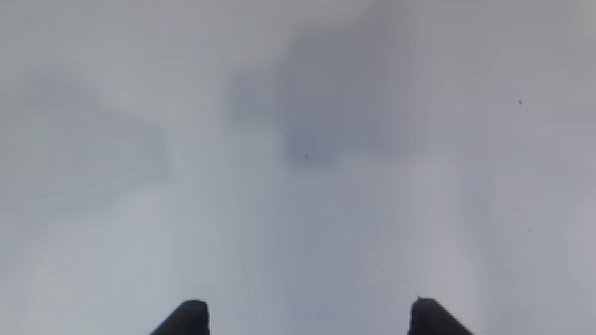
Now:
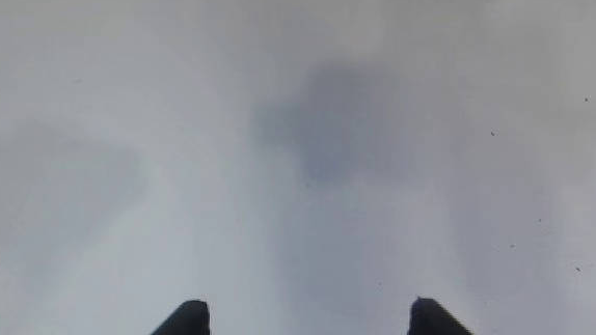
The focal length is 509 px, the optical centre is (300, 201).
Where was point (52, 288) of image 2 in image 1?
[4, 270]
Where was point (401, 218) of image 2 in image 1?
[409, 197]
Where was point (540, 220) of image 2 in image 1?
[564, 202]
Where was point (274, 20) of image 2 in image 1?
out of view
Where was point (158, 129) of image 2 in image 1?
[127, 84]
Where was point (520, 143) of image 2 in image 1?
[550, 114]
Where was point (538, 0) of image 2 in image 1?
out of view
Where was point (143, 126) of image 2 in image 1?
[109, 80]
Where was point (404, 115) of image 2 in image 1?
[420, 77]
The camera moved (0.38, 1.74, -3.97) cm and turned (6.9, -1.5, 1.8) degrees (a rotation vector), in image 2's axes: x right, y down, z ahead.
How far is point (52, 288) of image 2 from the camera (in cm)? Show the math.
Match in image 1: (4, 270)
Lens distortion: small
Without the rotation = (4, 270) rotated by (-6.9, 1.5, -1.8) degrees = (18, 342)
Disparity in y = 342 - 288 = 54 px
Pixels from centre = 342 - 201 = 141 px
Depth = (focal length · move down - pixels from centre · move ahead) / disparity = (509 · 1.74 - 141 · (-3.97)) / 54 = (885.66 - (-559.77)) / 54 = 1445.43 / 54 = 26.8 cm
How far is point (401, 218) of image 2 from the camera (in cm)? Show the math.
Match in image 1: (409, 197)
Lens distortion: small
Without the rotation = (409, 197) rotated by (-6.9, 1.5, -1.8) degrees = (425, 255)
Disparity in y = 255 - 218 = 37 px
Pixels from centre = 255 - 201 = 54 px
Depth = (focal length · move down - pixels from centre · move ahead) / disparity = (509 · 1.74 - 54 · (-3.97)) / 37 = (885.66 - (-214.38)) / 37 = 1100.04 / 37 = 29.7 cm
